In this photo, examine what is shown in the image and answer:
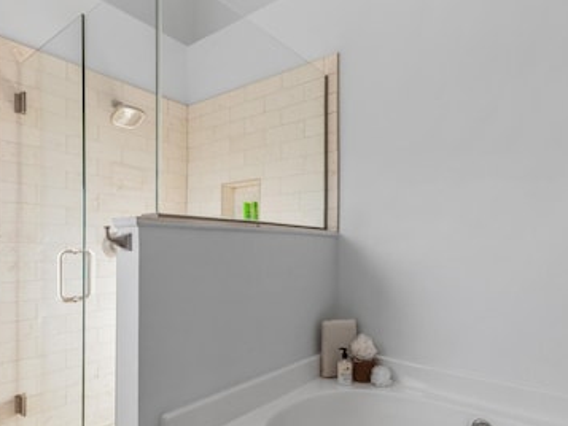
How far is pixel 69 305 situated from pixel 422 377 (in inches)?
61.3

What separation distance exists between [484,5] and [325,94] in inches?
32.3

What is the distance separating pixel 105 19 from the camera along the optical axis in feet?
5.79

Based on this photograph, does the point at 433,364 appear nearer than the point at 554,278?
No

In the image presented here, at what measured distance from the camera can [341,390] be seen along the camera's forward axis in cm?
170

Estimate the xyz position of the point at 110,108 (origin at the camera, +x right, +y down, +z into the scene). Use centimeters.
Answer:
(-67, -41, 161)

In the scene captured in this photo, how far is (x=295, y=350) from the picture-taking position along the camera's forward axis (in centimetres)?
175

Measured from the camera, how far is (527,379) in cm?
146

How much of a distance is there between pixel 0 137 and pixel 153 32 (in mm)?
1100

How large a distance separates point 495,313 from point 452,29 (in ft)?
3.93

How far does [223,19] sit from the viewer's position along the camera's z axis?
205 centimetres

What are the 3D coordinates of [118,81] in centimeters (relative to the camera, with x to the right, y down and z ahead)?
(-64, -51, 161)

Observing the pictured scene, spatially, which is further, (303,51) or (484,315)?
(303,51)

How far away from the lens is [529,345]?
1.46 m

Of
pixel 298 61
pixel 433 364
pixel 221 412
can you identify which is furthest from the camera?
pixel 298 61

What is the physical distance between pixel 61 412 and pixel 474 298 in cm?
186

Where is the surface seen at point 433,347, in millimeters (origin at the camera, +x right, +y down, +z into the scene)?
(651, 578, 1703)

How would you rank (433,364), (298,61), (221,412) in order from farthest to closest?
(298,61) > (433,364) > (221,412)

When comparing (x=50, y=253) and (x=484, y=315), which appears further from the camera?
(x=50, y=253)

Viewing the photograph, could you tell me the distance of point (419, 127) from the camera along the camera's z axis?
177 centimetres

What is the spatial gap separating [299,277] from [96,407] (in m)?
0.91

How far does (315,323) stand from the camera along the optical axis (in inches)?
74.1

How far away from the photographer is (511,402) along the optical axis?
1.49 metres
